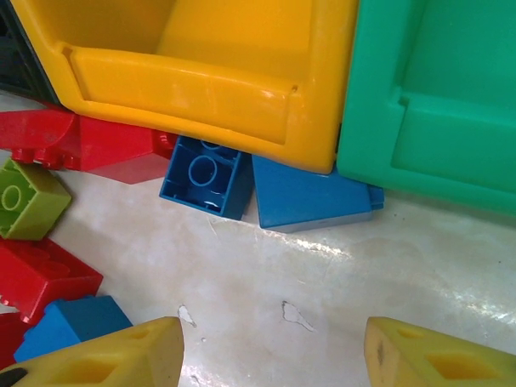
### Using pixel coordinates with the origin at the top-left corner, does the small blue brick at (297, 200) have a smaller x value than the blue lego at (72, 322)?
Options: no | yes
no

### If sunlight bounced off a mirror at the blue lego at (72, 322) and landed on the small blue brick at (297, 200), which way in the frame would the reflected light travel, right or left?
Options: left | right
right

